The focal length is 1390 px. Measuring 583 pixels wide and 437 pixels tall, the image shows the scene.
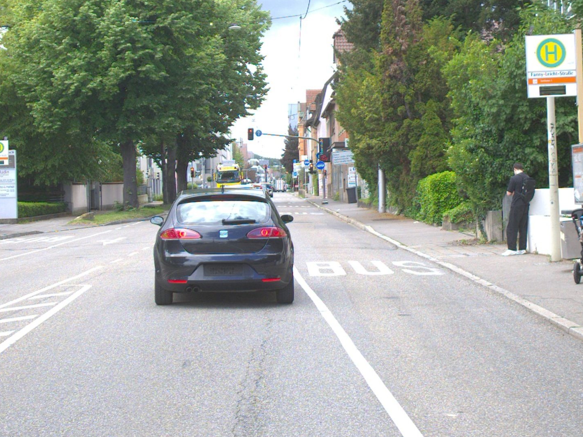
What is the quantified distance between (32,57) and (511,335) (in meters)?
64.1

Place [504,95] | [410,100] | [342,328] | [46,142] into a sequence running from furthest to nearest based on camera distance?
[46,142]
[410,100]
[504,95]
[342,328]

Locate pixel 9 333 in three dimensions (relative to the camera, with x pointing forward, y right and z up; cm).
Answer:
(1331, -270, -110)

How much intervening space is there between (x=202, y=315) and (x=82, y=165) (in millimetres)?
60035

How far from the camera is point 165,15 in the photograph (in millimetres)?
69198

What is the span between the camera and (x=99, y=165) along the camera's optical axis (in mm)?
74818

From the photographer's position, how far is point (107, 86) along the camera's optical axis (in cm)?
6995

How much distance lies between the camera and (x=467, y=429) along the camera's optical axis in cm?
824

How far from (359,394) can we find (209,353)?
2.46 metres

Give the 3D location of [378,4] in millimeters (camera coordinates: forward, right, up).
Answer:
(54876, 3416, 8361)

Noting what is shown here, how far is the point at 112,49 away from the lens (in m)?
66.4

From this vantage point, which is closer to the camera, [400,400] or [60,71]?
[400,400]

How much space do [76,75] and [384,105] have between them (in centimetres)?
2154

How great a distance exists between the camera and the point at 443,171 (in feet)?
142

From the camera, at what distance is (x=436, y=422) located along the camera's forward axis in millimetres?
8415

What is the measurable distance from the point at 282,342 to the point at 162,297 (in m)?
4.86

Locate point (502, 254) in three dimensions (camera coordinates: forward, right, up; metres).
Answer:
(25.90, 3.90, -0.65)

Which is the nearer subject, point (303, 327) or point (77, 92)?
point (303, 327)

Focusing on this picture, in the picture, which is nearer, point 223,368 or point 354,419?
point 354,419

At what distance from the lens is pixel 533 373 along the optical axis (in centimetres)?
1050

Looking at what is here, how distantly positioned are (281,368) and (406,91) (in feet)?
120

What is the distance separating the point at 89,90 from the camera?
225ft

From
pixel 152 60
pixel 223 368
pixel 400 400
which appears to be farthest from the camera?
pixel 152 60
